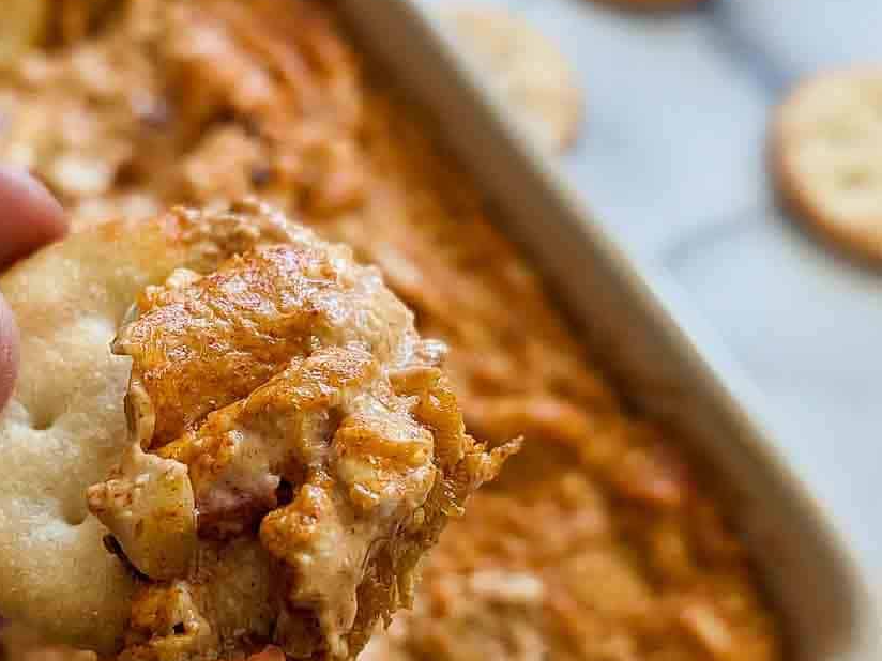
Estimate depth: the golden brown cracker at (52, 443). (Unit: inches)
11.3
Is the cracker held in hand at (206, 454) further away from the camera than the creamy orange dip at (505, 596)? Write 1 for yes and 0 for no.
0
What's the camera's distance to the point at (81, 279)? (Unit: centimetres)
29.7
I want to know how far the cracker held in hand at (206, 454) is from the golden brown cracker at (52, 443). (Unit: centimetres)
3.3
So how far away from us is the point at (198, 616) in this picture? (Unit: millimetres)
262
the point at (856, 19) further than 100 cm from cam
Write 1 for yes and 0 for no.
0
